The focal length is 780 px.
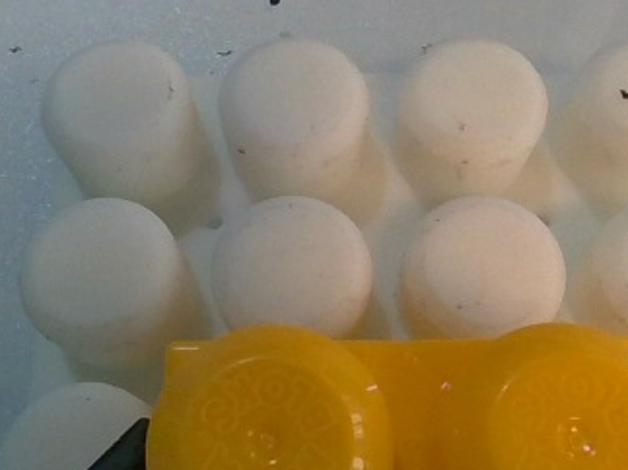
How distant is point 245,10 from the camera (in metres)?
0.166

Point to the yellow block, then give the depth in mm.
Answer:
[420, 465], 86 mm

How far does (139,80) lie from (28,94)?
0.041 meters

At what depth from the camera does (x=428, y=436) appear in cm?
8.7

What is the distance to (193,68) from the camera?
162mm

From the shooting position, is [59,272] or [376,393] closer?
[376,393]

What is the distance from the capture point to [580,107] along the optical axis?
0.135 metres

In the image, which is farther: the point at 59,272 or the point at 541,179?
the point at 541,179

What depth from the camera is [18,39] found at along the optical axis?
0.165m

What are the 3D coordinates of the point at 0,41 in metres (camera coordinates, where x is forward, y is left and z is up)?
(0.165, 0.065, 0.040)

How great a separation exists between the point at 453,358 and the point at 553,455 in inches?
0.69

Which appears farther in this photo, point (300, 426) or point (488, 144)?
point (488, 144)

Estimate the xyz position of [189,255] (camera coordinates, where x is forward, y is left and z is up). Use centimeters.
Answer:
(14.0, 2.2, -0.4)

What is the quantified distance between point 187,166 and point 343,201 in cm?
2.9

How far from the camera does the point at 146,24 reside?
0.543ft

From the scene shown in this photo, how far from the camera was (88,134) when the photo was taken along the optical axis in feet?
0.423

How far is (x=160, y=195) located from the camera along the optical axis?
0.139 m

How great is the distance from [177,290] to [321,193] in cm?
3.1
